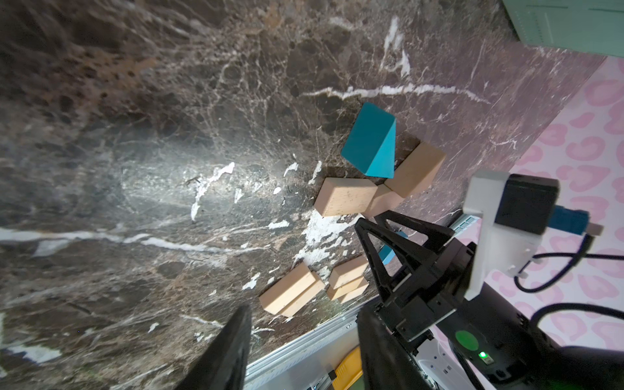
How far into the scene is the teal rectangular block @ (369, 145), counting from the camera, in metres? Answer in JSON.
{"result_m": 0.152}
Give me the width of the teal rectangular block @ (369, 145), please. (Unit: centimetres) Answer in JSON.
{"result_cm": 3.4}
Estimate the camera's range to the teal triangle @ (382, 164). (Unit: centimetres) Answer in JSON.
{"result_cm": 15.9}
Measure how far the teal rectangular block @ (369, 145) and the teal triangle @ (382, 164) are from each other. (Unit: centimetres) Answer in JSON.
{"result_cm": 1.8}
